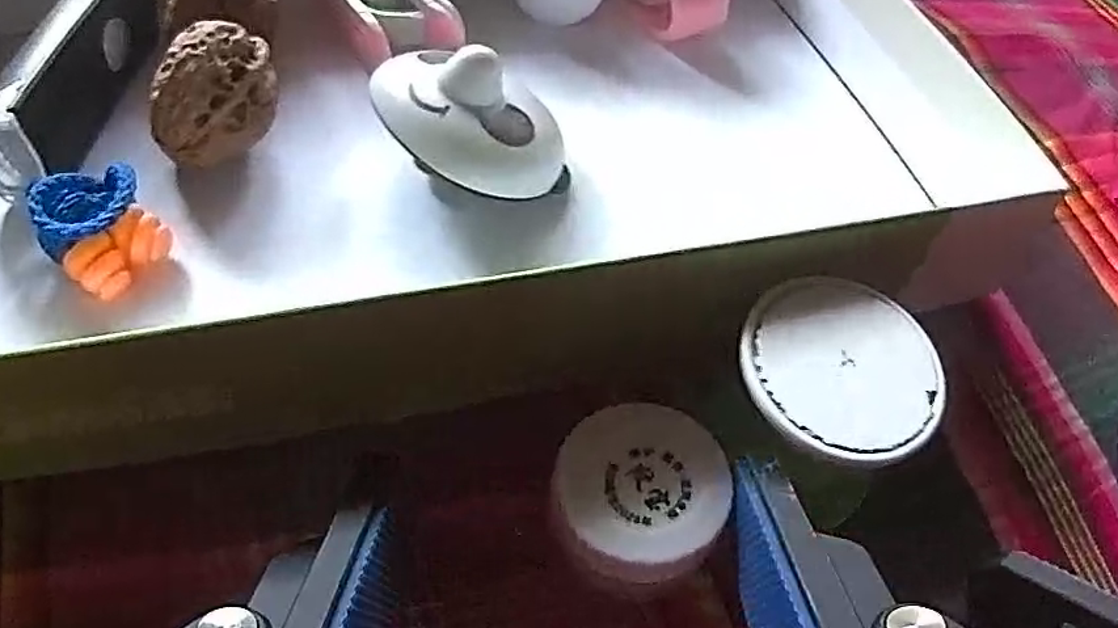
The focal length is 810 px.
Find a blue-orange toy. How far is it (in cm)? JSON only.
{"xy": [98, 227], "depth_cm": 12.7}
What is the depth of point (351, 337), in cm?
11.0
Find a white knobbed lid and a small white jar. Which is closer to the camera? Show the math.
White knobbed lid: at (472, 129), depth ≈ 15.2 cm
Small white jar: at (638, 492), depth ≈ 11.4 cm
Comparison: 11.4 < 15.2
Closer: small white jar
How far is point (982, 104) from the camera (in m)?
0.16
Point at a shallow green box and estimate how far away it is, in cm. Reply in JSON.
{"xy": [177, 411], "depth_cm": 11.2}
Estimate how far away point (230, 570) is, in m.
0.11
